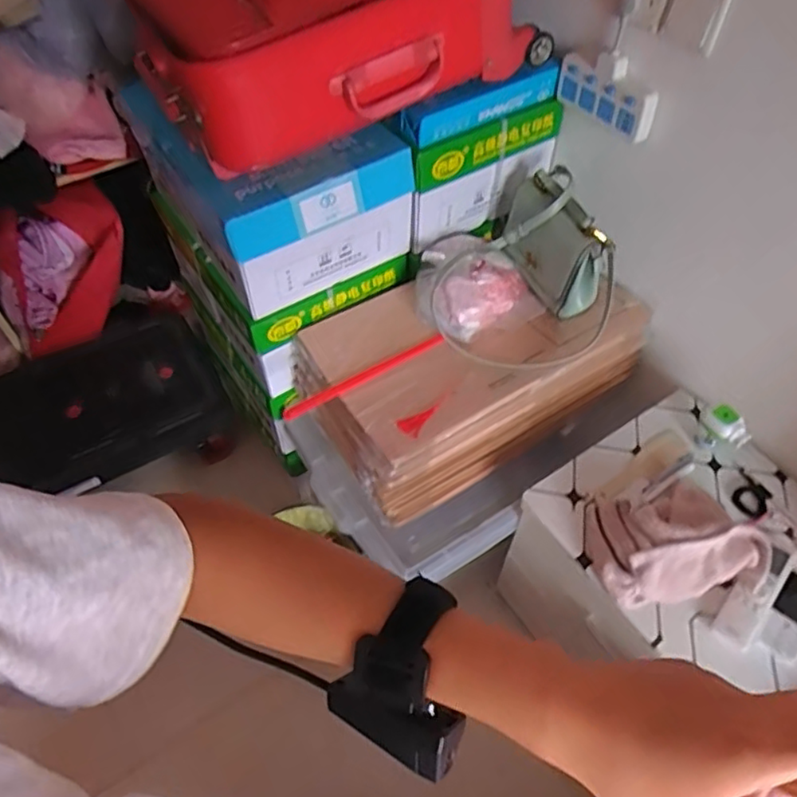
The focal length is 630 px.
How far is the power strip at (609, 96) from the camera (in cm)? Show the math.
Edges: (559, 72), (653, 122)
Real span ≈ 16.5 cm
Span in pixels = √((653 − 559)² + (122 − 72)²) = 106 px
Distance from the camera = focal length × real span / span in pixels = 630 × 16.5 / 106 = 98.1 cm
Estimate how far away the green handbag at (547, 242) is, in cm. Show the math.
Edges: (518, 186), (595, 301)
Real span ≈ 24.0 cm
Span in pixels = √((595 − 518)² + (301 − 186)²) = 138 px
Distance from the camera = focal length × real span / span in pixels = 630 × 24.0 / 138 = 109.6 cm
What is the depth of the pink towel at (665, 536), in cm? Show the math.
Edges: (590, 565), (766, 533)
Real span ≈ 26.1 cm
Span in pixels = √((766 − 590)² + (565 − 533)²) = 179 px
Distance from the camera = focal length × real span / span in pixels = 630 × 26.1 / 179 = 91.9 cm
